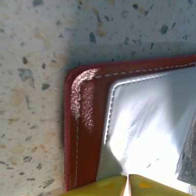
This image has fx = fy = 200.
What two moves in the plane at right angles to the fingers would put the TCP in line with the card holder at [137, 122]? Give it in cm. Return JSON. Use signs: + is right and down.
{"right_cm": 0.5, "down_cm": -3.1}
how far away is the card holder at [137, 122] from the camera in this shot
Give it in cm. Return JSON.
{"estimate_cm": 8.3}
